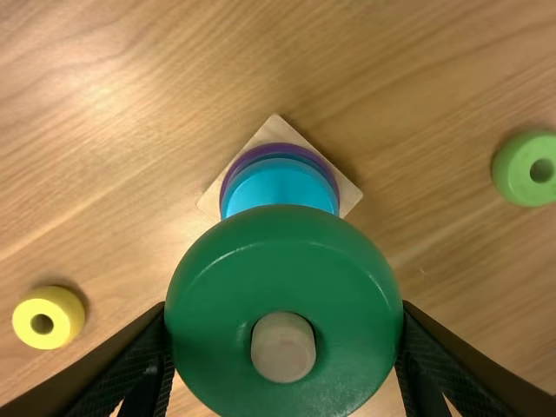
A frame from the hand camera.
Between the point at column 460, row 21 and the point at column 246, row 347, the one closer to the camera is the point at column 246, row 347.
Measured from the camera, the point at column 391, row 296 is 81 mm away.
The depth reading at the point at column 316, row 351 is 84 mm.
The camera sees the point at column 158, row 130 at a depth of 241 mm.
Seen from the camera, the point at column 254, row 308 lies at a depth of 81 mm.
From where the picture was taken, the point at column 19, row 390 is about 286 mm away.
